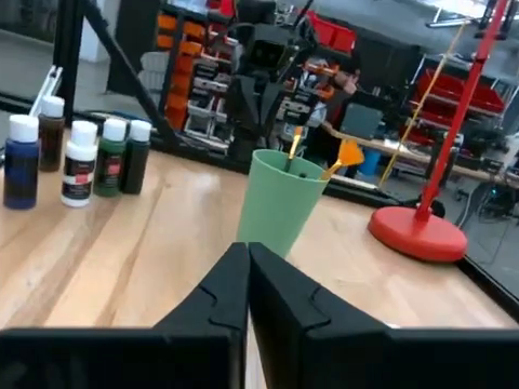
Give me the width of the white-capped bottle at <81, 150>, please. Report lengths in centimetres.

3.2 centimetres, roughly.

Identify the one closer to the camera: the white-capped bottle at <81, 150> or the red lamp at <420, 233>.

Looks like the white-capped bottle.

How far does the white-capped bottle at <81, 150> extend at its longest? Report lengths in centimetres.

around 10.2 centimetres

